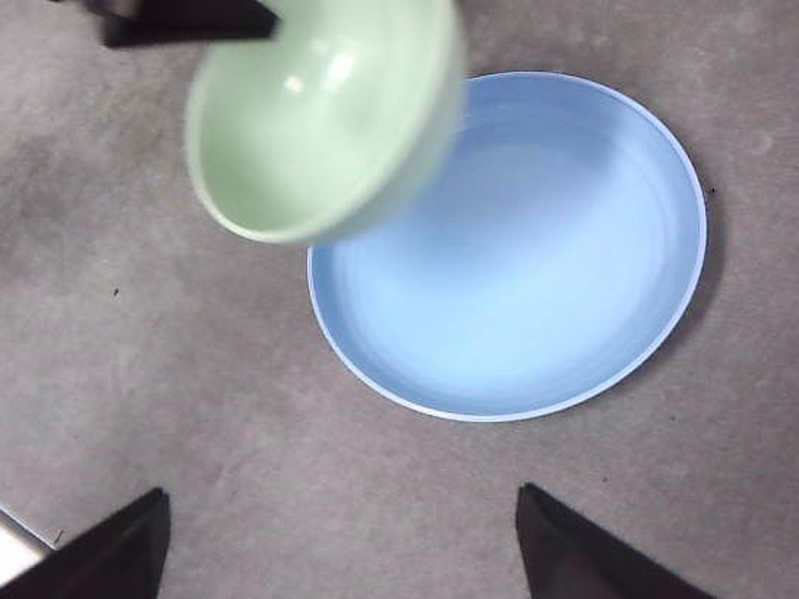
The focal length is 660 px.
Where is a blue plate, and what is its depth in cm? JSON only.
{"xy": [533, 277], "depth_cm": 34.9}
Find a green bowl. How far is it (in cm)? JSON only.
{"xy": [322, 125], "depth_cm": 32.6}
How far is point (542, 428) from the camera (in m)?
0.326
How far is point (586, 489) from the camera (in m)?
0.310
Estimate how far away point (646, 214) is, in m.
0.337
